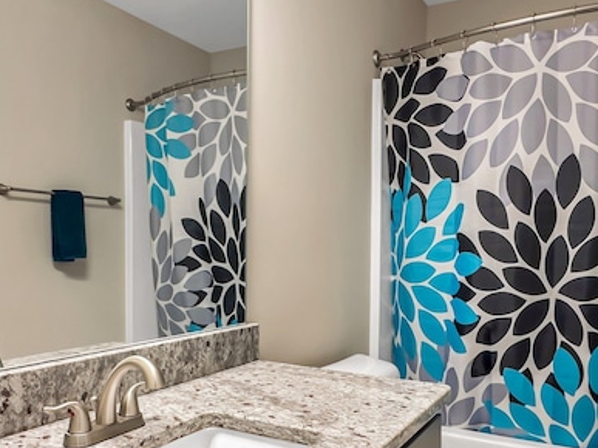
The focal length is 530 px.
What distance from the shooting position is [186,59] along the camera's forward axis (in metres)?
1.35

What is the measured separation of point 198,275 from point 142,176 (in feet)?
1.02

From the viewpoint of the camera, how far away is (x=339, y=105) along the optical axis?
6.67ft

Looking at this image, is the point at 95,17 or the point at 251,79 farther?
the point at 251,79

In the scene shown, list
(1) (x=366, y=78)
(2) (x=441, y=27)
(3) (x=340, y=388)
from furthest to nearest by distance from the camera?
(2) (x=441, y=27) → (1) (x=366, y=78) → (3) (x=340, y=388)

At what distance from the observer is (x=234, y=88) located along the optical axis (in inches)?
58.9

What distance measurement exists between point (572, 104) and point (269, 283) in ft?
4.11

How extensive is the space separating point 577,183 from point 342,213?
33.3 inches

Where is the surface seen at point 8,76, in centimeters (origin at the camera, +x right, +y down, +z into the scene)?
(-49, -25, 93)

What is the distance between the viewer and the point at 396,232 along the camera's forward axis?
88.8 inches

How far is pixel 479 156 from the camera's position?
203 cm

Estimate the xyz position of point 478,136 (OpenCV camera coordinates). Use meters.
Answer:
(0.69, -0.33, 2.04)

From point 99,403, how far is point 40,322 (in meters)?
0.21

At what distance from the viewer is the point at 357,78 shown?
85.5 inches

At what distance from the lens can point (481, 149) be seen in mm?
2032

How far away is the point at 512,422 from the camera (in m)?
1.95

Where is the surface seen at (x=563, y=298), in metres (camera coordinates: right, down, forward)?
(0.96, 0.27, 1.86)

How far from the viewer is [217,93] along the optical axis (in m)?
1.45

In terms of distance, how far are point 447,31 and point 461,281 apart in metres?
1.56

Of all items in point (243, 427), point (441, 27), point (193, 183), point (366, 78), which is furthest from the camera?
point (441, 27)

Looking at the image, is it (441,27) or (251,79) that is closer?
(251,79)

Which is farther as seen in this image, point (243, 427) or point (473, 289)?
point (473, 289)

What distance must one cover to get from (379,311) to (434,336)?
270mm
